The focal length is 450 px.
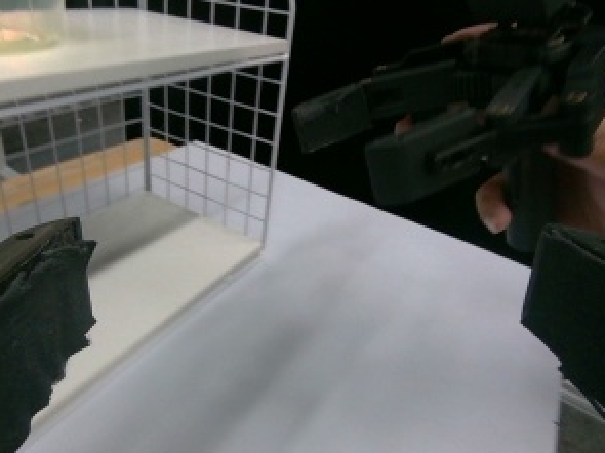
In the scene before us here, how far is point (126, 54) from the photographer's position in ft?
0.725

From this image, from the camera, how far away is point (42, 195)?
45.4 cm

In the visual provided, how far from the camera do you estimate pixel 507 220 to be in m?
0.240

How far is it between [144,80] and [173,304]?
6.94 inches

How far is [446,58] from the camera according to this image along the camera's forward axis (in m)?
0.232

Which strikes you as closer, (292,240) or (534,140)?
(534,140)

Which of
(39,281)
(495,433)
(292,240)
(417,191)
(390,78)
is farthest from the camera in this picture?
(292,240)

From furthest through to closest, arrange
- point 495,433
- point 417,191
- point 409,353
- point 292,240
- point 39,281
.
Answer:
point 292,240 > point 409,353 > point 495,433 > point 417,191 > point 39,281

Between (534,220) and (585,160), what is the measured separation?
47mm

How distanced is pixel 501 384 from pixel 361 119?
0.237 m

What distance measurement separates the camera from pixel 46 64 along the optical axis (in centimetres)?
18.5

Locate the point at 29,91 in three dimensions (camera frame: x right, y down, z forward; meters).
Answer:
(-0.110, -0.055, 0.168)

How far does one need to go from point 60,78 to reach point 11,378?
156 mm

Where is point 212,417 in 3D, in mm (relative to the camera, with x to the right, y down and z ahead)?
(-57, 120, 276)

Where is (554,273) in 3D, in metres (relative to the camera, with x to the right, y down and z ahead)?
(0.046, 0.009, 0.085)

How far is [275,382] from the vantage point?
30.7 cm

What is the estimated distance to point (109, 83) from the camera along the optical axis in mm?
202

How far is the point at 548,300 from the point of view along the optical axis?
0.086 meters

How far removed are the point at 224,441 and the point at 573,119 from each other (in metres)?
0.240

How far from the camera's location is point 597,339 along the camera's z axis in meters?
0.077

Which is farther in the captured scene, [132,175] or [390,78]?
[132,175]

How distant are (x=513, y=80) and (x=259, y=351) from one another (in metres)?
0.239

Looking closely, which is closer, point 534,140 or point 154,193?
point 534,140
